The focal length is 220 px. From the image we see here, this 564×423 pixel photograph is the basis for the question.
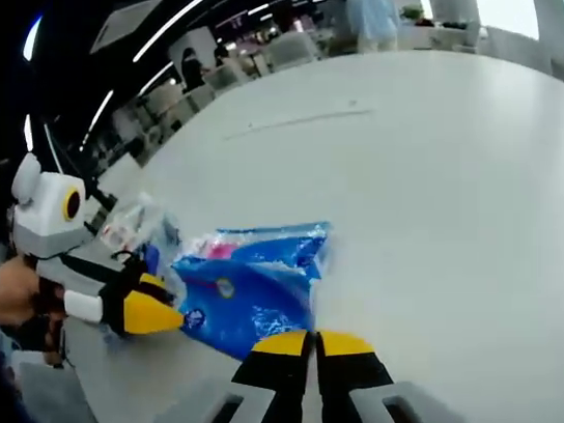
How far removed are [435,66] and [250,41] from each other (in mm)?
3314

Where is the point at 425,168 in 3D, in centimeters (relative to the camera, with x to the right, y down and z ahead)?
(13.4, -4.4, 17.3)

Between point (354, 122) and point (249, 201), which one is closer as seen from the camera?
point (249, 201)

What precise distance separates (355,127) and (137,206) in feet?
1.198

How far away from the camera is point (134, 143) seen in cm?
395.0

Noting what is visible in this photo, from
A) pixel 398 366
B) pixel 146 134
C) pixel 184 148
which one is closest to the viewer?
pixel 398 366

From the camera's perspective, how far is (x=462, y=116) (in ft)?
0.663

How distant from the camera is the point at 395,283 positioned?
123 mm

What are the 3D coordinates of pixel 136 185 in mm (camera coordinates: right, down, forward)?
(-454, -88, 568)

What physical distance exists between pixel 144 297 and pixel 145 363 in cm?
10.2

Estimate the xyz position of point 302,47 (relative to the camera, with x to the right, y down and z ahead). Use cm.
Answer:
(15.6, -181.7, 191.0)

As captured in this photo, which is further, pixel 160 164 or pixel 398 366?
pixel 160 164

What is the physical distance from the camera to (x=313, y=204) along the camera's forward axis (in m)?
0.199

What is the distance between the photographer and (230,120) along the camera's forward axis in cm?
51.4

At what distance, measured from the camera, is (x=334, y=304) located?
0.431ft

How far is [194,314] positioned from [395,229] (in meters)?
0.177

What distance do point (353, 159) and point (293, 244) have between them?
12.3cm

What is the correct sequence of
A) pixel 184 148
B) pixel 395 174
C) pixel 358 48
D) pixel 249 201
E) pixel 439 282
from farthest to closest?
pixel 358 48 > pixel 184 148 > pixel 249 201 > pixel 395 174 > pixel 439 282

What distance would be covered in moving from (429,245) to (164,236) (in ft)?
0.936

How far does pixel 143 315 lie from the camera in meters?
0.116

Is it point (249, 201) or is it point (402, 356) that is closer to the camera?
point (402, 356)

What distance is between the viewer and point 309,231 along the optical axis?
0.560 ft

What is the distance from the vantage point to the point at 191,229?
0.845 ft
